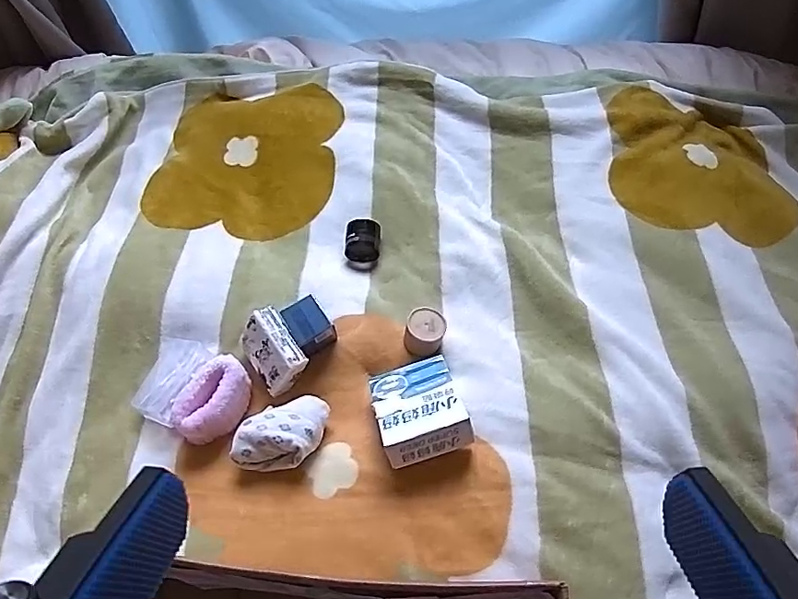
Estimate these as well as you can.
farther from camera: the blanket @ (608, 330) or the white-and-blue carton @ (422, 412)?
blanket

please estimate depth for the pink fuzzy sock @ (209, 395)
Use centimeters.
42.6

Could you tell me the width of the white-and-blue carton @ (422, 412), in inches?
2.5

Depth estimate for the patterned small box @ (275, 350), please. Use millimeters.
435

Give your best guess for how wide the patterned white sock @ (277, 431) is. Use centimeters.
4.8

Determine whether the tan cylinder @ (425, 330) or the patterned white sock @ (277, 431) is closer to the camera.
patterned white sock

